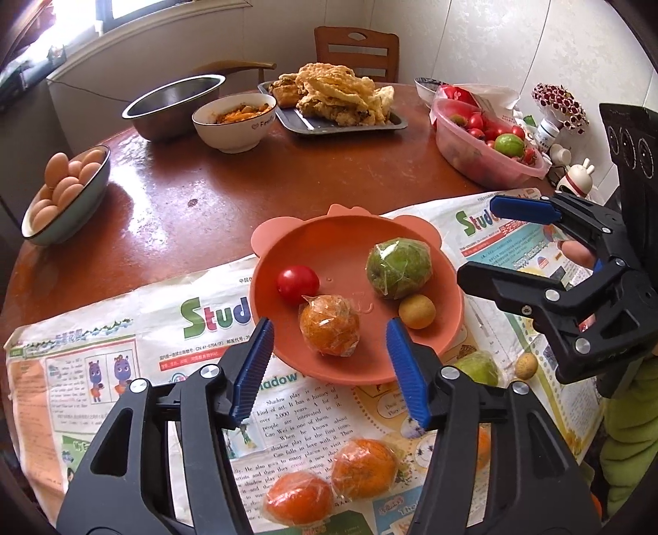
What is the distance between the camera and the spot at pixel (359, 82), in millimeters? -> 332 mm
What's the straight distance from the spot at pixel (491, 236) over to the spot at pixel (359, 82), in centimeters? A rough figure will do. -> 30 cm
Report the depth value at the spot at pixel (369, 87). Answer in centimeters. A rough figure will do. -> 34 cm
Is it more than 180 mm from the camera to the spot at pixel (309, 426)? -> No
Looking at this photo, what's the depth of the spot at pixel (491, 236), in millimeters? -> 253 mm
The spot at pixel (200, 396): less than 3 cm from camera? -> No
